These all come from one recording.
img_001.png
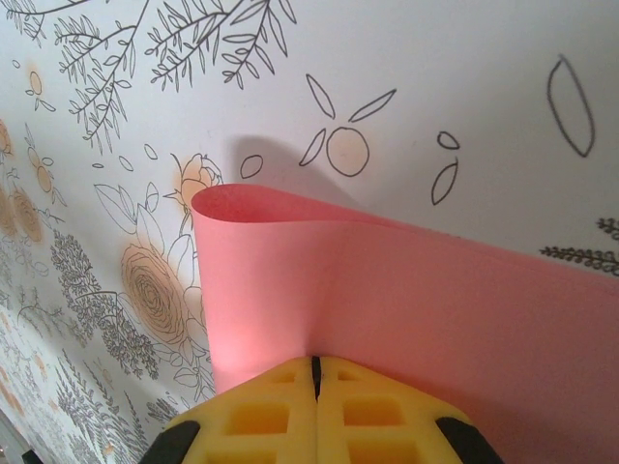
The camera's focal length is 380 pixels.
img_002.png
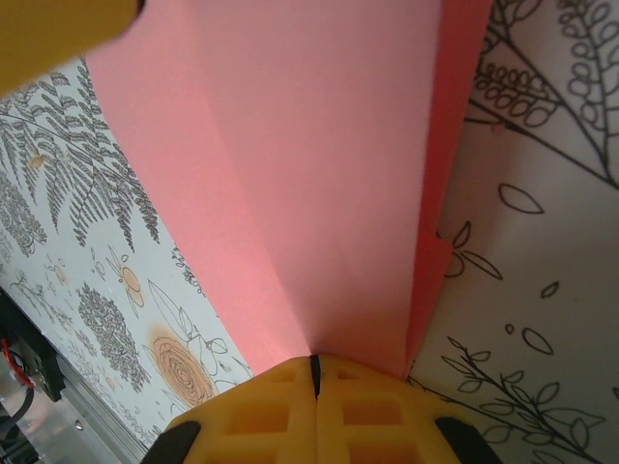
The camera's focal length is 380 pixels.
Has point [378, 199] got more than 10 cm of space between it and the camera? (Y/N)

N

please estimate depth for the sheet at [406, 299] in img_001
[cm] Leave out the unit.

7.3

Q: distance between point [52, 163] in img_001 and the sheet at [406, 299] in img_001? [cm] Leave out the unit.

15.1

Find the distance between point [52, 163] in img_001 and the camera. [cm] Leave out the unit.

15.0

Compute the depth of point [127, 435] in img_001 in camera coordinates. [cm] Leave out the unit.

20.6

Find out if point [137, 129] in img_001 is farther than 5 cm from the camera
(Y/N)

Y

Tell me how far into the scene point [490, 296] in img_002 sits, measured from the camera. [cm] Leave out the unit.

6.1

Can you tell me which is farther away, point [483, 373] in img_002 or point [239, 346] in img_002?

point [239, 346] in img_002

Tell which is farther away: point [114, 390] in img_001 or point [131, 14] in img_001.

point [114, 390] in img_001

